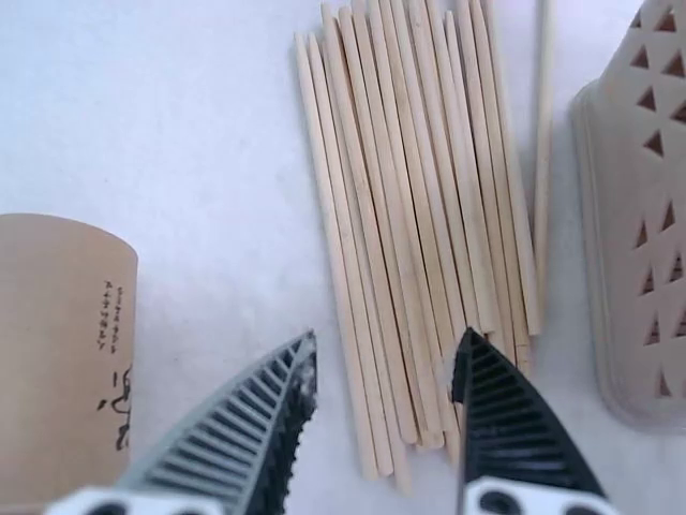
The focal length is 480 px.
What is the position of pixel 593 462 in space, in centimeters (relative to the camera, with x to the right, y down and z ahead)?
(8.5, 7.0, 16.5)

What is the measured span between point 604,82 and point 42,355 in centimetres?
21.2

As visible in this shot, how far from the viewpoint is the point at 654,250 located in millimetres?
148

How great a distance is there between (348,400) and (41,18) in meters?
0.24

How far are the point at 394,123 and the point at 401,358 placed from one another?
9.7 cm

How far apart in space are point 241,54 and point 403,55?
7.5cm

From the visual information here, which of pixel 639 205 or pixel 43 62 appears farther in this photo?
pixel 43 62

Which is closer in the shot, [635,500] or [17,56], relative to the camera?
[635,500]

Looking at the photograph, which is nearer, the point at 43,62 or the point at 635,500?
the point at 635,500

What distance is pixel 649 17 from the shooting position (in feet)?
0.50

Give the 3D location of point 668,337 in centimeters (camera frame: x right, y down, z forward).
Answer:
(9.2, 2.2, 13.8)

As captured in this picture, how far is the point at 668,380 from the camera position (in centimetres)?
13.6

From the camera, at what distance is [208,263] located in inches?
7.70

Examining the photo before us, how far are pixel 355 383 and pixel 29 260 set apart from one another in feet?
0.36

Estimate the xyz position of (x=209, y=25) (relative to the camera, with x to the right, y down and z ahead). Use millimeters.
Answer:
(-64, -111, 232)

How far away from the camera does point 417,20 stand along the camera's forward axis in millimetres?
217

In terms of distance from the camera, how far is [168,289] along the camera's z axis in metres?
0.19

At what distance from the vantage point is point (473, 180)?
0.640ft

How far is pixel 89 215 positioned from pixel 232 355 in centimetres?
8.8

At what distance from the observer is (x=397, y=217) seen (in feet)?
0.63

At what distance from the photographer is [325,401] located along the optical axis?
177 millimetres
